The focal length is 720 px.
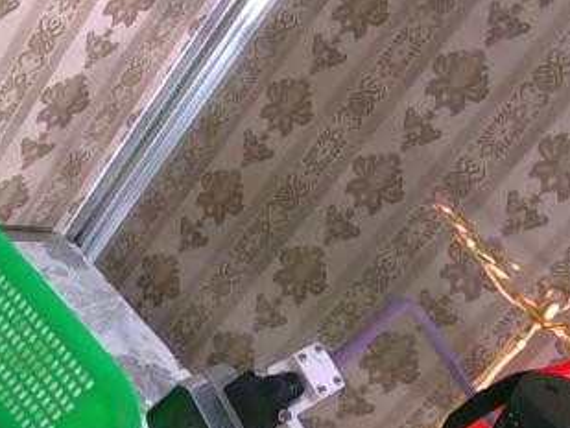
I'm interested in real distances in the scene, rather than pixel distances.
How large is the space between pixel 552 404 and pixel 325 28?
0.65 m

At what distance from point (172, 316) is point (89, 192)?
0.625 feet

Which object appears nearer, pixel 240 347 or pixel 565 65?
pixel 565 65

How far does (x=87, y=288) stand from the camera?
31.93 inches

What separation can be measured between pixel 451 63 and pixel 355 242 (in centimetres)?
21.5

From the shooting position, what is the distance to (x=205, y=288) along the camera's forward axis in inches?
34.55

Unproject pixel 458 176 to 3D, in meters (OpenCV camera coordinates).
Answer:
(0.180, -0.038, 0.760)

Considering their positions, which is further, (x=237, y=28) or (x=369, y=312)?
(x=237, y=28)

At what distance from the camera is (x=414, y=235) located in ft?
2.54

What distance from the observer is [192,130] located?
2.938 ft

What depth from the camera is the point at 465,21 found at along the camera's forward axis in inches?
30.19

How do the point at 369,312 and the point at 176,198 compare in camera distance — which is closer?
the point at 369,312

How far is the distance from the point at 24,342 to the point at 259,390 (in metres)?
0.36

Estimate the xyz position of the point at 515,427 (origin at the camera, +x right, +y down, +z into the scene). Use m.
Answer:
(0.077, 0.071, 0.237)

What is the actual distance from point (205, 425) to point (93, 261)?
729 mm

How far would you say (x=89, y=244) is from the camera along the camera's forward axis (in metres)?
0.93

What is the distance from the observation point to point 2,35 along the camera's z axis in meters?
0.66

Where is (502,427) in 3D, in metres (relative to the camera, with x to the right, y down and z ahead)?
(0.075, 0.074, 0.245)

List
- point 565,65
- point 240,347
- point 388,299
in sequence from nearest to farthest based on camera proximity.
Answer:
point 565,65 → point 388,299 → point 240,347

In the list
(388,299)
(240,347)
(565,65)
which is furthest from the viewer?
(240,347)

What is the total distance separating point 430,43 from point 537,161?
0.17 meters

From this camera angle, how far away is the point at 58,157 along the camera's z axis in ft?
2.72

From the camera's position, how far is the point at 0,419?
53.4 centimetres
